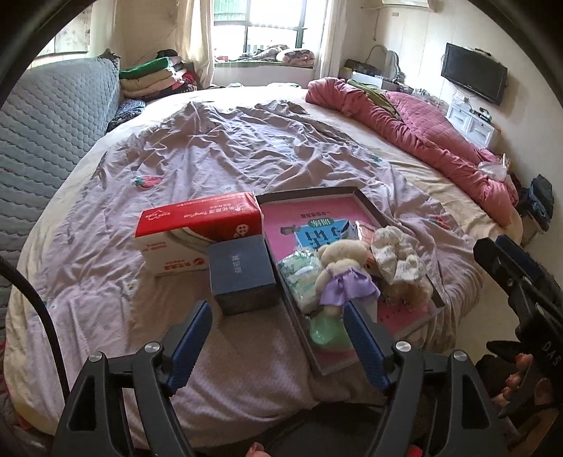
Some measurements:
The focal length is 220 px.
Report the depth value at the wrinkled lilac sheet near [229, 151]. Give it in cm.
54.5cm, roughly.
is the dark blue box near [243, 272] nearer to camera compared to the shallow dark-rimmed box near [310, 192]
yes
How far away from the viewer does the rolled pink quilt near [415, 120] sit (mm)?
About 734mm.
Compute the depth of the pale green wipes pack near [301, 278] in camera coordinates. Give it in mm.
Approximately 252mm.
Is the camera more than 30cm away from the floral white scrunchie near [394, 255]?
no
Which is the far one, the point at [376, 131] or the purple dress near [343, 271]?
It would be the point at [376, 131].
